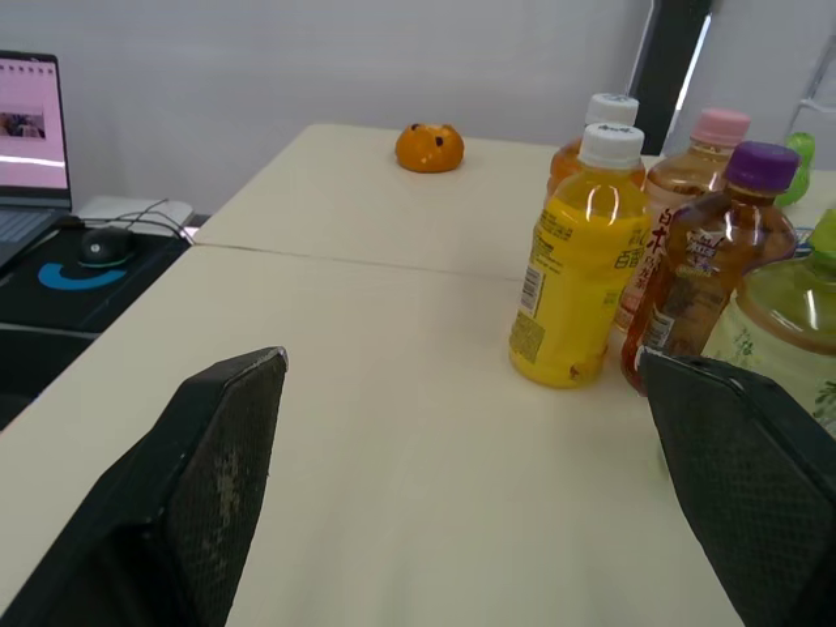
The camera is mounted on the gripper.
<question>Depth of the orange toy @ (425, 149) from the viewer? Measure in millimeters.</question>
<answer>614 mm.</answer>
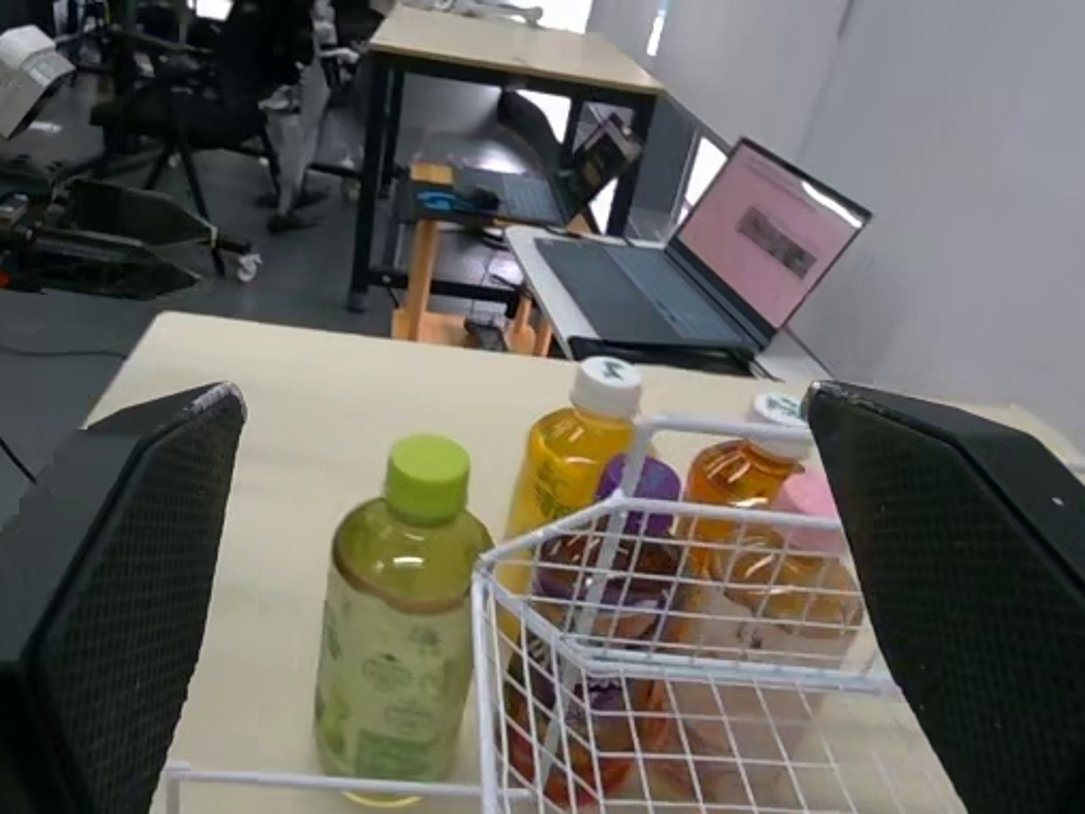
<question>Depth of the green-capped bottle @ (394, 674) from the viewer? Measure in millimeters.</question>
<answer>314 mm.</answer>
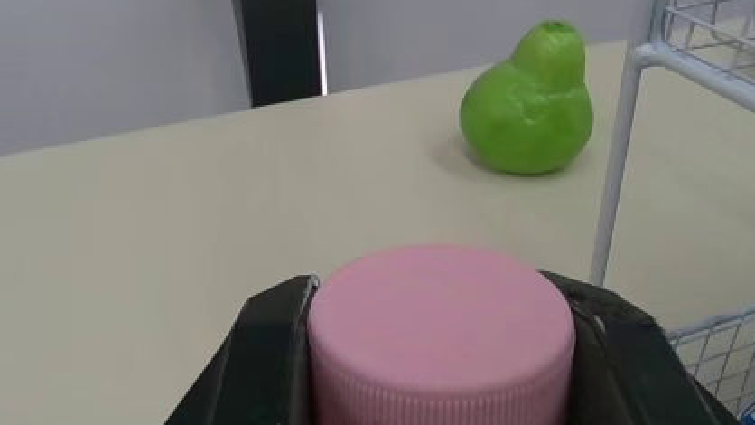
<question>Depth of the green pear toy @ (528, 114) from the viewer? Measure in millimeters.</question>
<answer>392 mm.</answer>
